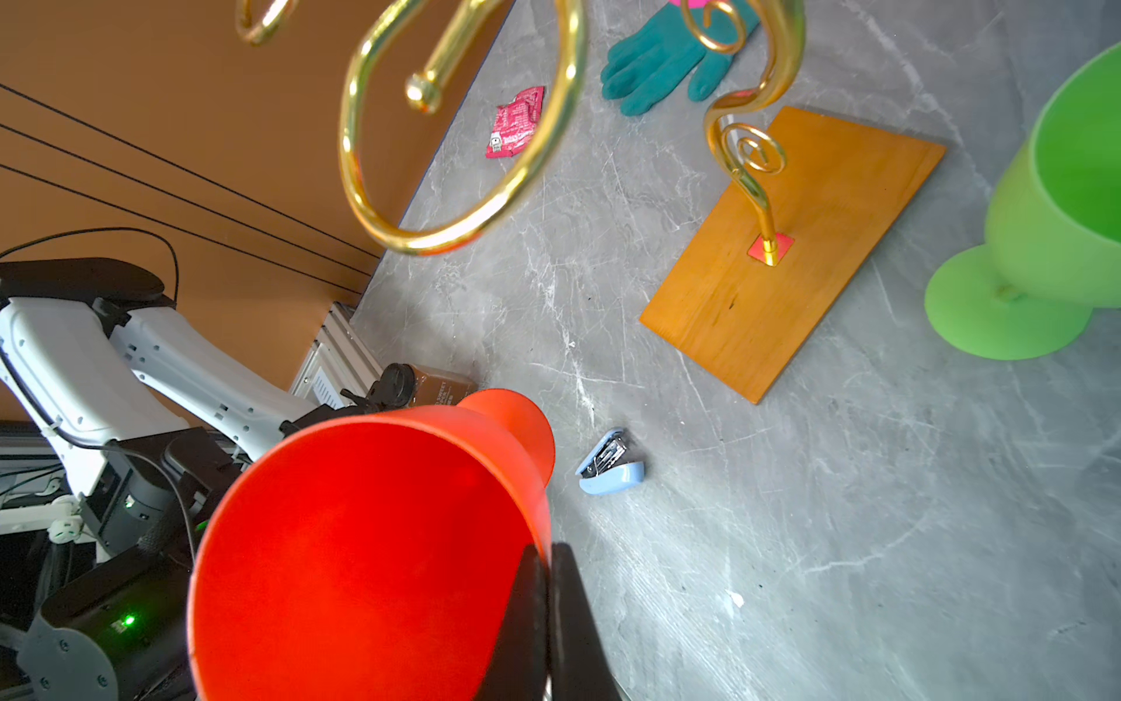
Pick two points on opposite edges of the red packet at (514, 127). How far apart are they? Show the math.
Physical span ≈ 8.8 cm
Opposite edges: (507, 156), (525, 90)
Span in pixels = √((525 − 507)² + (156 − 90)²) = 68 px
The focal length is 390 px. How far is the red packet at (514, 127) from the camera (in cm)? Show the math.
Distance = focal length × physical span ÷ span in pixels = 390 × 8.8 ÷ 68 = 50.5 cm
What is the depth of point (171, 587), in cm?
23.8
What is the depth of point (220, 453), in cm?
30.7
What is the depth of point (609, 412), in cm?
38.6
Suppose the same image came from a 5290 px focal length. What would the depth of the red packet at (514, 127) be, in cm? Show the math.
Distance = focal length × physical span ÷ span in pixels = 5290 × 8.8 ÷ 68 = 684.6 cm
